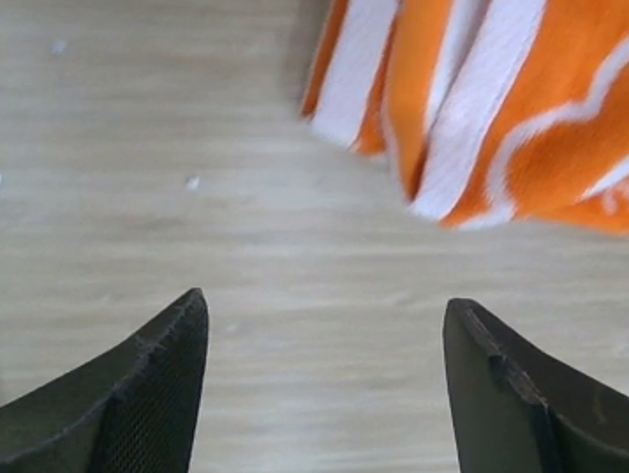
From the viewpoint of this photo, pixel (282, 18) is 221 millimeters away.
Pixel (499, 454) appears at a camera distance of 103 millimeters.
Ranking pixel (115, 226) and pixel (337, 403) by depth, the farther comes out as pixel (337, 403).
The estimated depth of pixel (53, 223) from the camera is 245 millimeters.
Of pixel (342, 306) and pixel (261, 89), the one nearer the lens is pixel (261, 89).
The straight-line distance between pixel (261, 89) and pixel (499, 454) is 158 millimeters.
